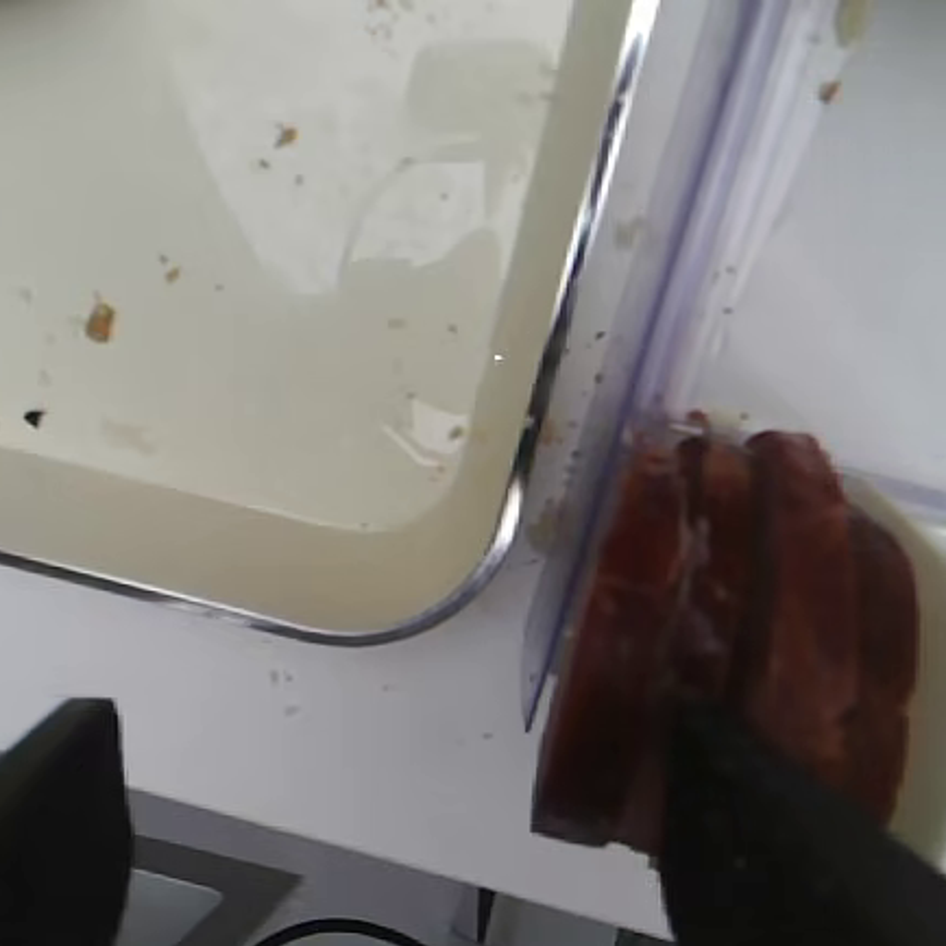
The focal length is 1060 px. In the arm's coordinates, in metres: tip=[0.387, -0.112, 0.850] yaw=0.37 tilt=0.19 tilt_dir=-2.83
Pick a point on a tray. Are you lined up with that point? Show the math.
Tray: at (164, 299)
Spot straight below the gripper: (469, 538)
Error right in the picture ≈ -0.056 m
Error up in the picture ≈ 0.037 m
Picture right, in the arm's axes = (cos(yaw), sin(yaw)) = (cos(0.37), sin(0.37)) = (0.932, 0.362)
Picture up, in the arm's axes = (-sin(yaw), cos(yaw)) = (-0.362, 0.932)
Move = error right × picture right + error up × picture up = -0.056 × (0.932, 0.362) + 0.037 × (-0.362, 0.932) = (-0.066, 0.014) m
Target = tip + move = (0.387, -0.112) + (-0.066, 0.014) = (0.321, -0.098) m
Length of the move = √((-0.066)² + 0.014²) = 0.067 m
Lined up (within 0.02 m)? 0.067 ≥ 0.02, so no
